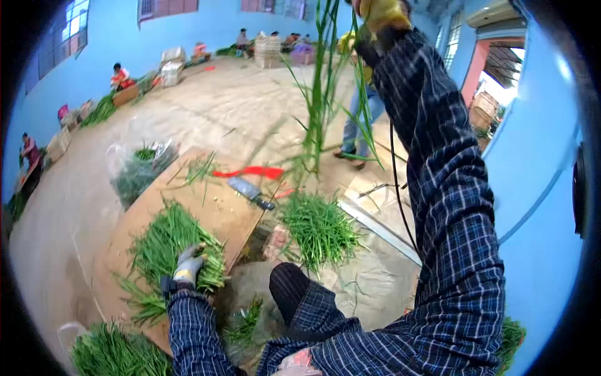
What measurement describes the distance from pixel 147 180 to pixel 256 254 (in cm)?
78.4

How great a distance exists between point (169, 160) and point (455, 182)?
1.386 metres

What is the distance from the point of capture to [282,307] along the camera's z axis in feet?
1.548

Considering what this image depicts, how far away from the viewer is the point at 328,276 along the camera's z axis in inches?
37.85

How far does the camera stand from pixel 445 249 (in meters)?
0.141

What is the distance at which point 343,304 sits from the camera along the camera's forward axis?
2.805 feet

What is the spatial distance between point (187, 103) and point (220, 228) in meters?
2.675

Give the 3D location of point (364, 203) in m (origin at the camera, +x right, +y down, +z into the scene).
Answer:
(0.511, 0.096, 1.353)

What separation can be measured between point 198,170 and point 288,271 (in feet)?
2.202

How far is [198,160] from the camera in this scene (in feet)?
3.060

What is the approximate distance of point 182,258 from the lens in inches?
19.11

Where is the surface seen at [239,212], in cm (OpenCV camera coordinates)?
(-22.4, 8.8, 74.6)

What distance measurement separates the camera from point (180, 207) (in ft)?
2.248

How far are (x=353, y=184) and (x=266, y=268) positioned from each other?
94.7 cm

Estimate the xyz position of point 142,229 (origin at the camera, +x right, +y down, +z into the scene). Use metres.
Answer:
(-0.643, 0.168, 0.606)

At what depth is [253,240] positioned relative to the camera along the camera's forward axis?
1.078 metres

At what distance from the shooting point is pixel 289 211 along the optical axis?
1.202 meters
